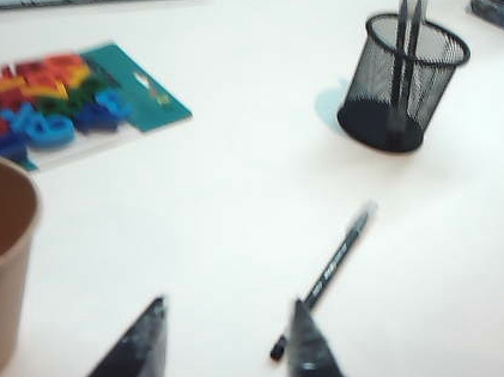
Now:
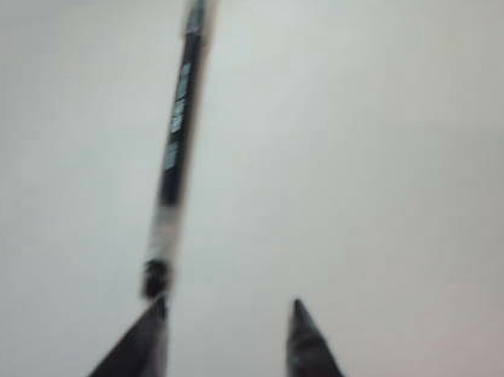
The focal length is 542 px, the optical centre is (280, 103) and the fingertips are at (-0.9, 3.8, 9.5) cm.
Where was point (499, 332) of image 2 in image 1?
out of view
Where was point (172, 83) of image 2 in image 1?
[333, 251]
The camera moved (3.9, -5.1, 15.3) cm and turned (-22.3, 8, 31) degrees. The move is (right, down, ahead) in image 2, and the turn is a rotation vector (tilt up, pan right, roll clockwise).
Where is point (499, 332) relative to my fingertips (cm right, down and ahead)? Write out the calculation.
Match in image 1: out of view, so can't triangulate
Estimated depth ≈ 16.6 cm
Right of the camera = (x - centre x) × depth / focal length = (499 - 280) × 16.6 / 542 = 6.7 cm
Down from the camera = (y - centre y) × depth / focal length = (332 - 103) × 16.6 / 542 = 7.0 cm
From the fingertips = (right, down, depth) - fingertips = (6.7, 7.0, 16.6) - (-0.9, 3.8, 9.5) = (7.6, 3.2, 7.1) cm
Between the fingers? no
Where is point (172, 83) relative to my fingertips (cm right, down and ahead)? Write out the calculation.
Match in image 1: (333, 251)
Lens distortion: small
Corrected for the turn = (333, 251) rotated by (22.3, -8, -31) degrees = (271, 19)
Disparity in x = 271 - 172 = 99 px
Pixels from centre = 271 - 280 = -9 px
Depth = (focal length × move right - pixels from centre × move ahead) / disparity = (542 × 3.9 - (-9) × 15.3) / 99 = (2113.8 - (-137.7)) / 99 = 2251.5 / 99 = 22.7 cm
Right of the camera = (x - centre x) × depth / focal length = (172 - 280) × 22.7 / 542 = -4.5 cm
Down from the camera = (y - centre y) × depth / focal length = (83 - 103) × 22.7 / 542 = -0.8 cm
From the fingertips = (right, down, depth) - fingertips = (-4.5, -0.8, 22.7) - (-0.9, 3.8, 9.5) = (-3.6, -4.6, 13.2) cm
Between the fingers? no
